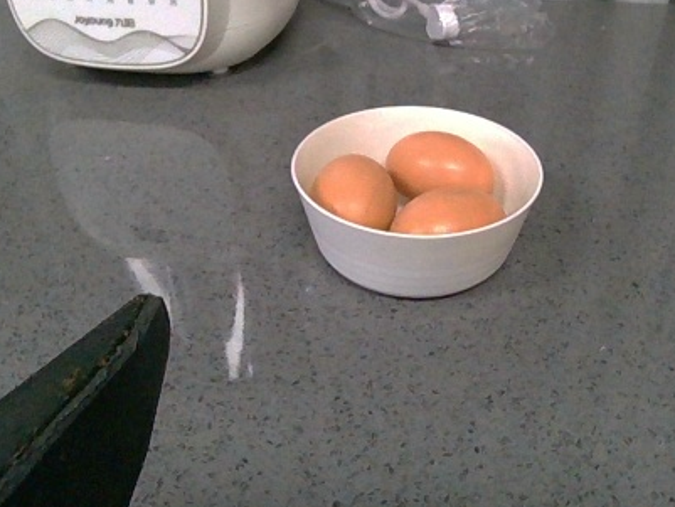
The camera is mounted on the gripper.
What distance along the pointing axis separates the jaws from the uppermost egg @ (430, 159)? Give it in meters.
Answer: ~0.224 m.
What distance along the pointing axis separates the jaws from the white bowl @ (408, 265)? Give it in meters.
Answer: ~0.152 m.
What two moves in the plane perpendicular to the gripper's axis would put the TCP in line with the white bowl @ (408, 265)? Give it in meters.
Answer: Right 0.006 m; down 0.112 m.
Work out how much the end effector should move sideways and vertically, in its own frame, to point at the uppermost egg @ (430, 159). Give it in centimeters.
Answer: Right 2.0 cm; down 10.1 cm.
